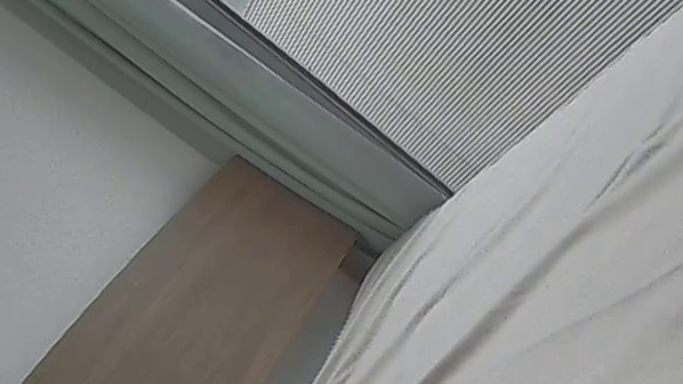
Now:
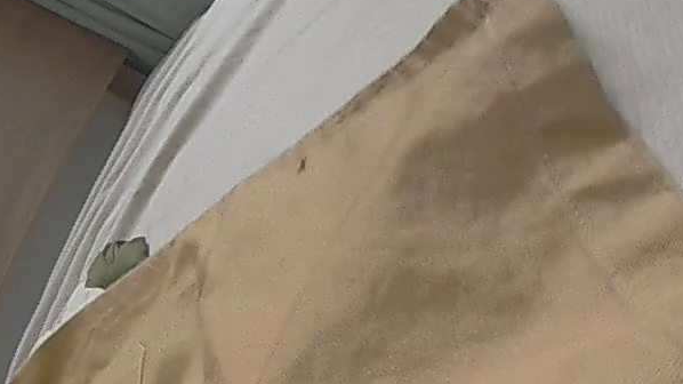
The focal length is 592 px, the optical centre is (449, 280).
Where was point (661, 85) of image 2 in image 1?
out of view
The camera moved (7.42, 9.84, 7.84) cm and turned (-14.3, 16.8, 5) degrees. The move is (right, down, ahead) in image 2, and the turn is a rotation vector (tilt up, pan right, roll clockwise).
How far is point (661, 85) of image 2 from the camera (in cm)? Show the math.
Same point in image 1: out of view, so can't triangulate
Depth by eye ≈ 15.3 cm
